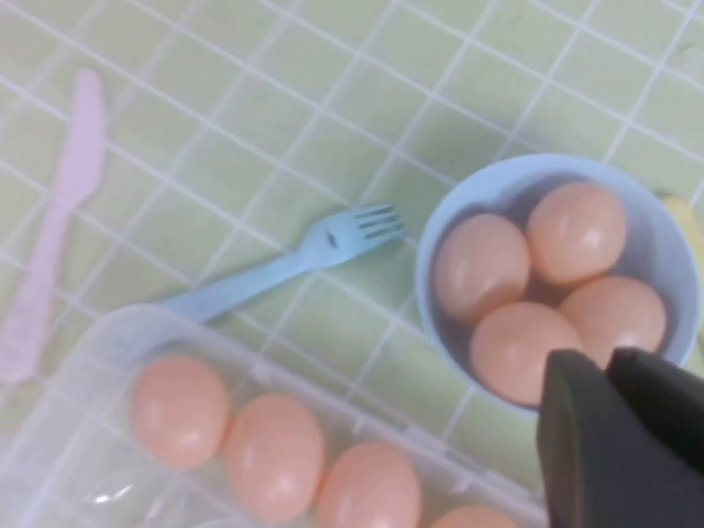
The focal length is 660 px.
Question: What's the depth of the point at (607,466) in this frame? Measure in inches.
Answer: 3.0 inches

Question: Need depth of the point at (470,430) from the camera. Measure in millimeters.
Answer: 322 millimeters

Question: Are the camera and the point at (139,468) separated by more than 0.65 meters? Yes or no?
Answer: no

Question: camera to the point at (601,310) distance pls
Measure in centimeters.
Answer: 29.3 centimeters

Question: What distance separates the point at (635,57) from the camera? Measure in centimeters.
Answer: 37.6 centimeters

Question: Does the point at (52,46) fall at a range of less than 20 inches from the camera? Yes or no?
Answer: yes

